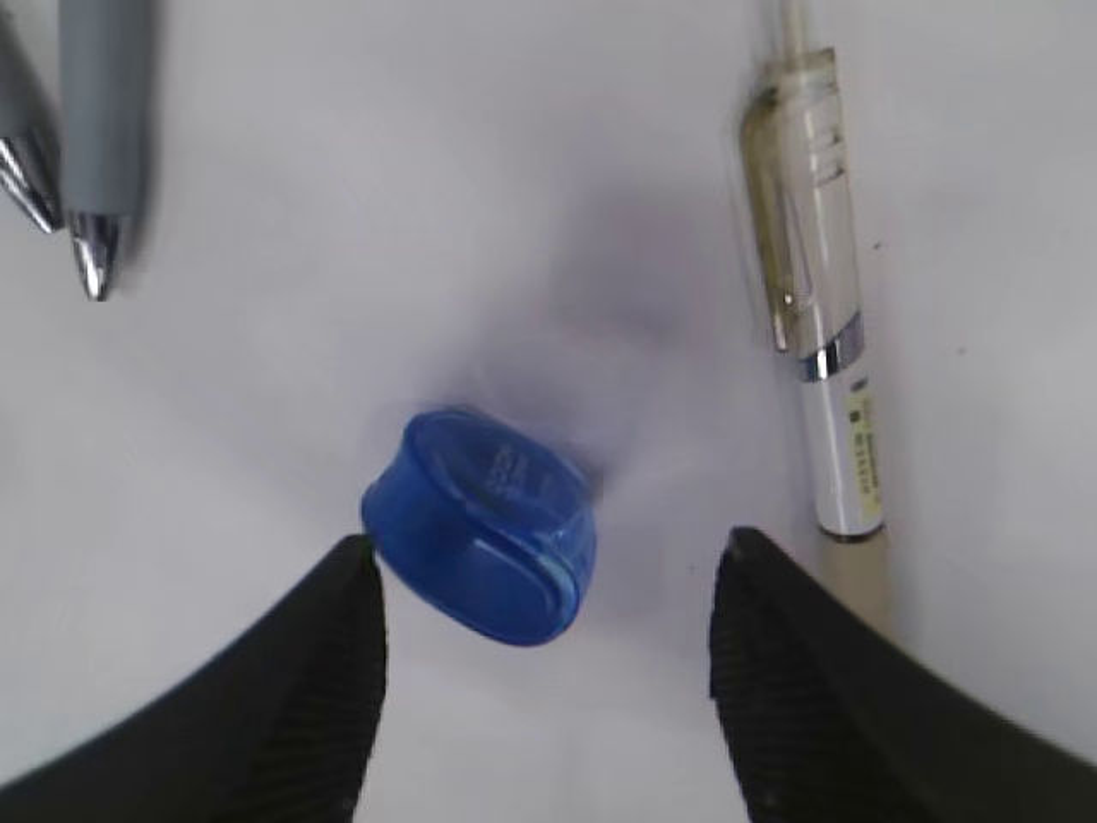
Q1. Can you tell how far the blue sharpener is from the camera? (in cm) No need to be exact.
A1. Around 13 cm

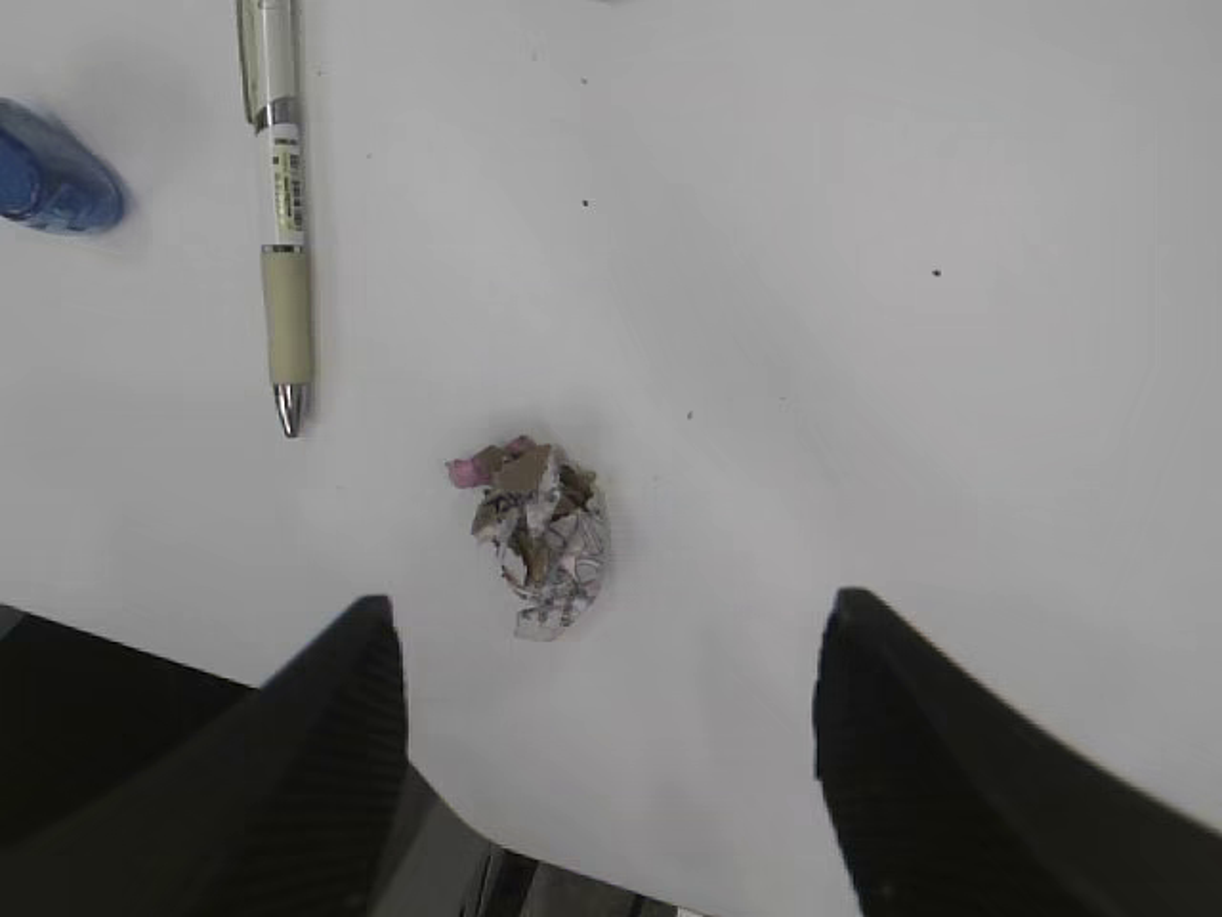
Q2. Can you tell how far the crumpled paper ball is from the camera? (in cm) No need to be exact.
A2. Around 27 cm

